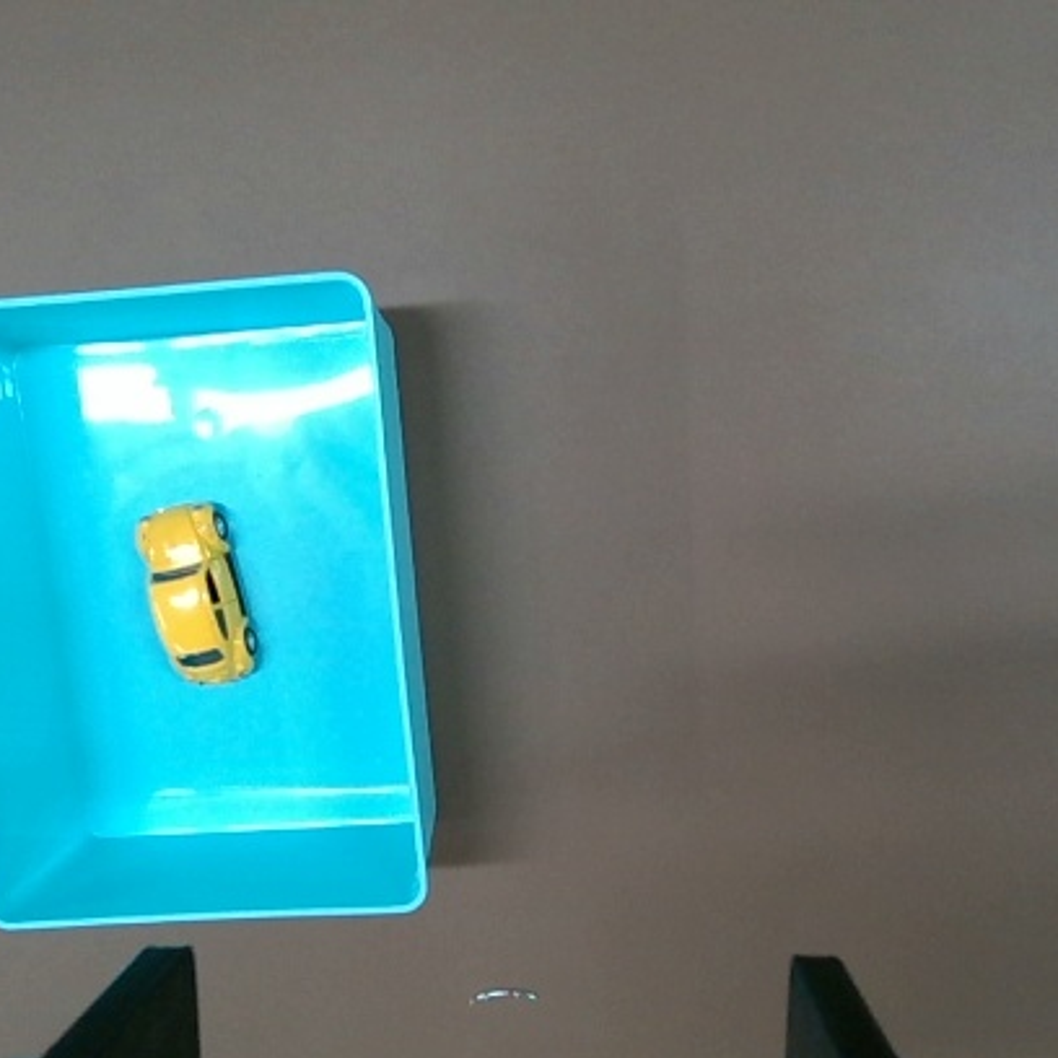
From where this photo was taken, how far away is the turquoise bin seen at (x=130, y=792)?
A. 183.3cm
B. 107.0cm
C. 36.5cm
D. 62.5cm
D
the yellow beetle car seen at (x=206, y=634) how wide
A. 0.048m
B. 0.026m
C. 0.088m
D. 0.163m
A
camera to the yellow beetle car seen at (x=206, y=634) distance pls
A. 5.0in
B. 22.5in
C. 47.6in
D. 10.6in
B
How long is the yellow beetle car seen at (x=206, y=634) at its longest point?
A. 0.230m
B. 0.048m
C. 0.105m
C
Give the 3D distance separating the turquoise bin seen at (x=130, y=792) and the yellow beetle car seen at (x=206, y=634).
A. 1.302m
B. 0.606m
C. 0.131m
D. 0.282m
C
